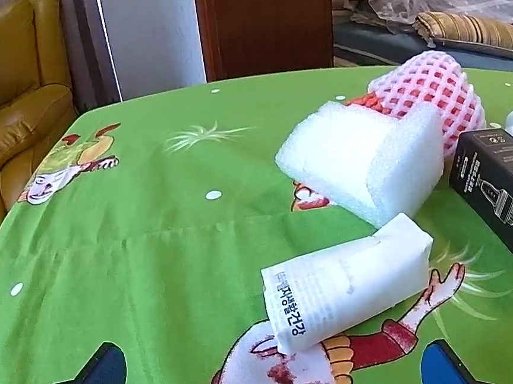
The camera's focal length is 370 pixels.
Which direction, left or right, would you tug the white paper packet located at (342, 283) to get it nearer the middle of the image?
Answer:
left
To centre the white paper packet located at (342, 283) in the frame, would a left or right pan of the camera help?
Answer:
right
